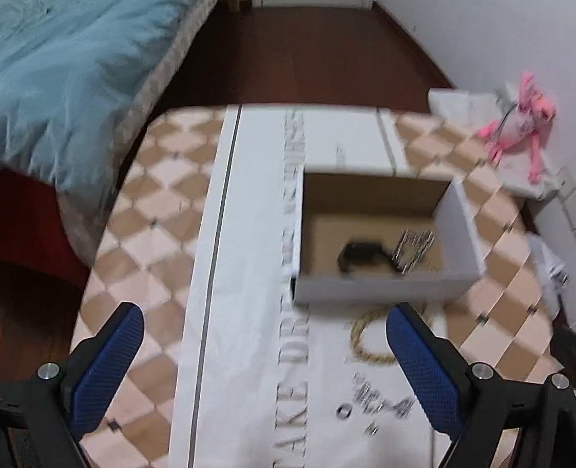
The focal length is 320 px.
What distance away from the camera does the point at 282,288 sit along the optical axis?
1.061ft

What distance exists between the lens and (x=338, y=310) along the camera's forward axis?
12.22 inches

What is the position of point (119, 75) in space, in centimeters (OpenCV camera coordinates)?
(-28.5, -26.9, 43.1)

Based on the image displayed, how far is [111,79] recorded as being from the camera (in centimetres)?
41.3

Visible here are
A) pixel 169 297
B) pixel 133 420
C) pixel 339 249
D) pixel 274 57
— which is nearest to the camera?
pixel 133 420

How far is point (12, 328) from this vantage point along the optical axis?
0.657 meters

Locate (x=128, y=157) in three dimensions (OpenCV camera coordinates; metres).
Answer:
(-0.303, -0.143, 0.530)

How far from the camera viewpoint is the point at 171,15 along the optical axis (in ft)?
1.970

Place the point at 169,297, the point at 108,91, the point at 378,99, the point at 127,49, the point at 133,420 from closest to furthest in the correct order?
1. the point at 133,420
2. the point at 169,297
3. the point at 108,91
4. the point at 127,49
5. the point at 378,99

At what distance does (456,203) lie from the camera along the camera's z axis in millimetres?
306

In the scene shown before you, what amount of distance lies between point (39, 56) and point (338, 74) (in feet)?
4.332

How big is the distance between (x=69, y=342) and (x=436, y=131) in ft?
3.248

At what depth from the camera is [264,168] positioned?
1.353 feet

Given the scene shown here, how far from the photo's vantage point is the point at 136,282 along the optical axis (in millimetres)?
320

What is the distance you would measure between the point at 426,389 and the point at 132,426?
0.283 metres

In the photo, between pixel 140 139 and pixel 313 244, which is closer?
pixel 313 244

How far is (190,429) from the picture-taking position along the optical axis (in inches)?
9.54

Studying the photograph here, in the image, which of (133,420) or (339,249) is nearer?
(133,420)

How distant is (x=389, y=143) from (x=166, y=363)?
16.27 inches

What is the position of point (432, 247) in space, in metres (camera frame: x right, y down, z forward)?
(0.171, 0.017, 0.347)

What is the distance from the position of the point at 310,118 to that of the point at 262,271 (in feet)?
0.877

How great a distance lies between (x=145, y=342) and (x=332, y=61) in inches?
62.52

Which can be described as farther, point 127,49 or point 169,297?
point 127,49
